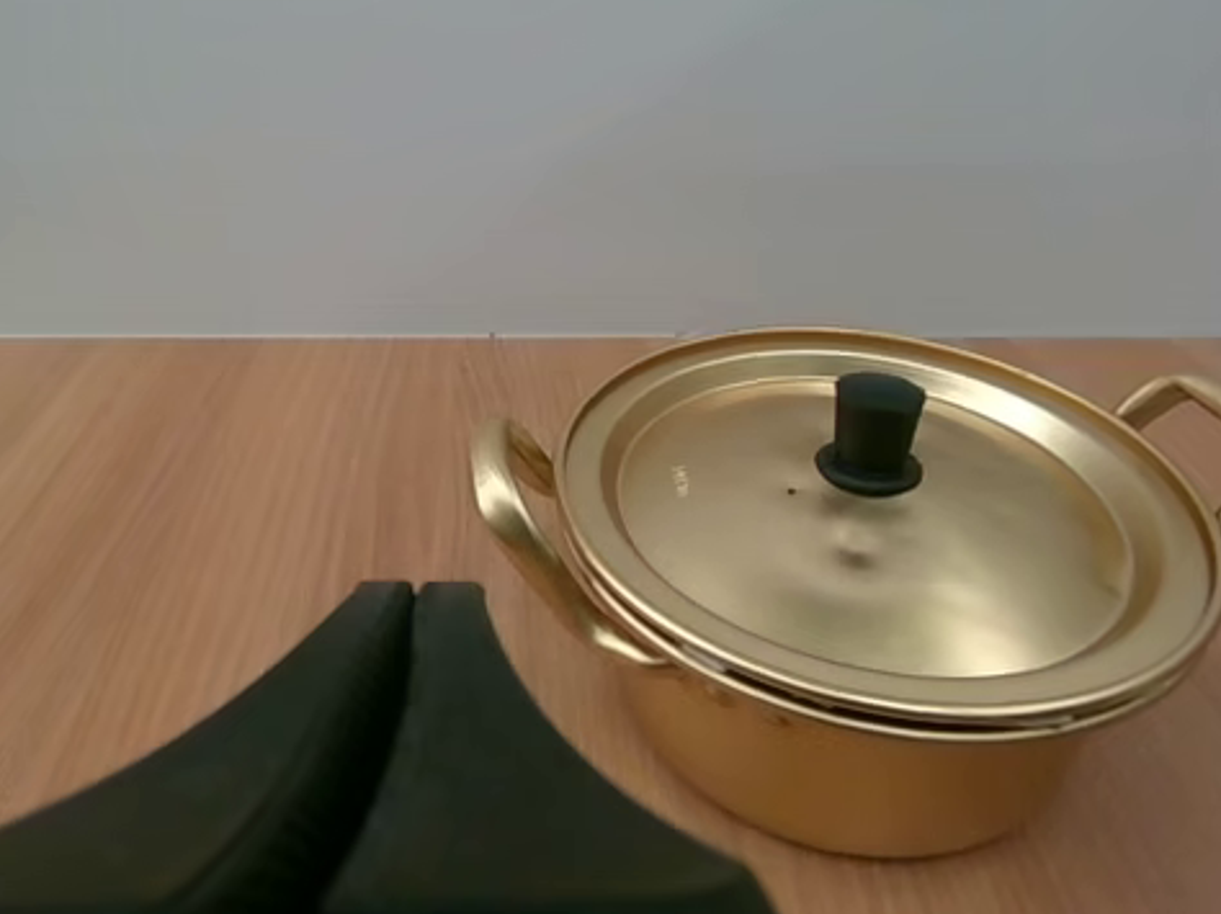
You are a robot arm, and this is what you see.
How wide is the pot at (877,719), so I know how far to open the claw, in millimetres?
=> 156 millimetres
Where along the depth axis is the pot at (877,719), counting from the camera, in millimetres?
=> 204 millimetres
